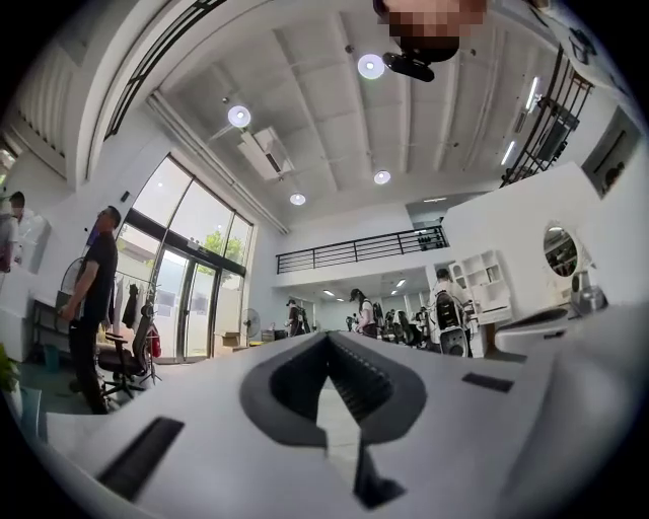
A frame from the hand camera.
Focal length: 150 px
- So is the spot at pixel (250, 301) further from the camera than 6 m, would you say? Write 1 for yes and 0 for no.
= 0
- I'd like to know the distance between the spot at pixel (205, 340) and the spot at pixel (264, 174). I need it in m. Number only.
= 4.41
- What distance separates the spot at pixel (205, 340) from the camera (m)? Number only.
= 2.71
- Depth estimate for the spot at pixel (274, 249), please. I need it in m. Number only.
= 5.37
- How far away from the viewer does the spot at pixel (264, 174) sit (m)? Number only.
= 3.76
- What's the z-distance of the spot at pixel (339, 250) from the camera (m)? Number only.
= 4.84
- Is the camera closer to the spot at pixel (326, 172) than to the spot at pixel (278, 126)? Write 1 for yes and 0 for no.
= 0
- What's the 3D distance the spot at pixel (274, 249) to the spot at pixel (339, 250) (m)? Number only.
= 2.33
